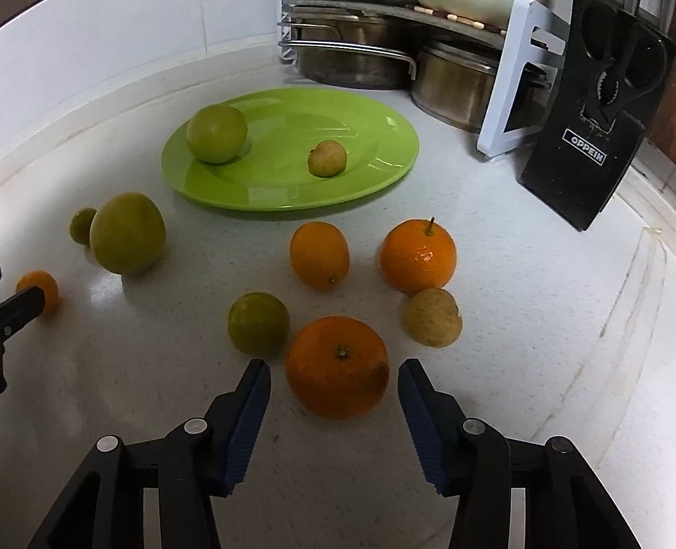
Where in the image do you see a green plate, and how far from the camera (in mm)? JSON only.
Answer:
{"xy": [370, 135], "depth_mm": 270}

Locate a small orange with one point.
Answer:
(51, 288)

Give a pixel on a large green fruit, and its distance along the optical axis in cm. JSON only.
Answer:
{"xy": [216, 133], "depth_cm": 20.8}

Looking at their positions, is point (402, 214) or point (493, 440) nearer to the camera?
point (493, 440)

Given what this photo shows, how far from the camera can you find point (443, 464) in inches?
2.53

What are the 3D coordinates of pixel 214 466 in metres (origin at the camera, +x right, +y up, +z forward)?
(-0.030, -0.046, 0.062)

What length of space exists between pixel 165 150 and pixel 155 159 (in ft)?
0.137

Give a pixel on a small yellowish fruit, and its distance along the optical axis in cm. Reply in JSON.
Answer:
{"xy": [326, 158], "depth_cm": 21.1}

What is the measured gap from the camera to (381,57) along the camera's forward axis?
333mm

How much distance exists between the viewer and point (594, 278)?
190 millimetres

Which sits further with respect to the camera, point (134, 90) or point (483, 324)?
point (134, 90)

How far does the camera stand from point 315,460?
0.385ft

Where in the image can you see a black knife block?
(590, 135)

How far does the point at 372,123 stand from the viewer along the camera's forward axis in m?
0.279

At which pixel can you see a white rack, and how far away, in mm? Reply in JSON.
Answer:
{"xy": [508, 97], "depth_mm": 206}

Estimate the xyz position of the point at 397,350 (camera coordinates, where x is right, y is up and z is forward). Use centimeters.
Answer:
(3.0, -3.8, 15.1)

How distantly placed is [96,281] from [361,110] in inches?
11.18

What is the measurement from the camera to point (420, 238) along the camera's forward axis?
0.499ft

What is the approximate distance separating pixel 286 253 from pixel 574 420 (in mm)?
198

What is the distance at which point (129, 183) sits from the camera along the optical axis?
0.765 ft

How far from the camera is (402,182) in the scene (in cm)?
23.8

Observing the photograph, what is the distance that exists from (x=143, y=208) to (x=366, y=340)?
0.141m

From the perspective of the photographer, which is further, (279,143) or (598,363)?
(279,143)
